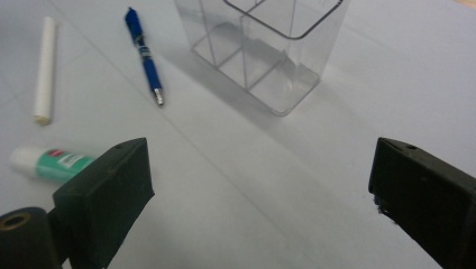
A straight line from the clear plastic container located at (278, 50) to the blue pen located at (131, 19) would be 20.3 cm long.
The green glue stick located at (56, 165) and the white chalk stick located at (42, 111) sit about 7.7 cm from each other.
